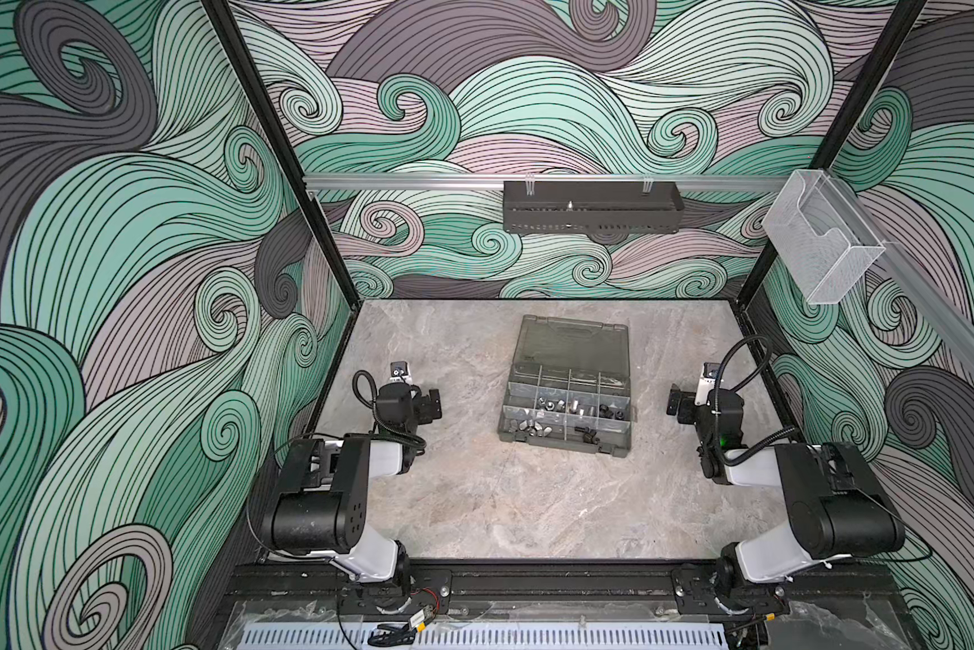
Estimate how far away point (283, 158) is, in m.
0.908
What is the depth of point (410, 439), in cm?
75.2
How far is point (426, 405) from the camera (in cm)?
87.5
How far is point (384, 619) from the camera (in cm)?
72.8
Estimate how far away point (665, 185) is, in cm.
95.4
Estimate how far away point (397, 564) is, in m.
0.658
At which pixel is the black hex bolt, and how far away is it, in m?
(589, 437), 0.934 m
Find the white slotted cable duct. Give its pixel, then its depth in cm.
(421, 636), 71.2 cm
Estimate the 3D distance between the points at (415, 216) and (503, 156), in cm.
28.2
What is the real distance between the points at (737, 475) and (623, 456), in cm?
29.1
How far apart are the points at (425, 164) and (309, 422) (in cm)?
69.4
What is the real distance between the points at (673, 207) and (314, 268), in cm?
91.2
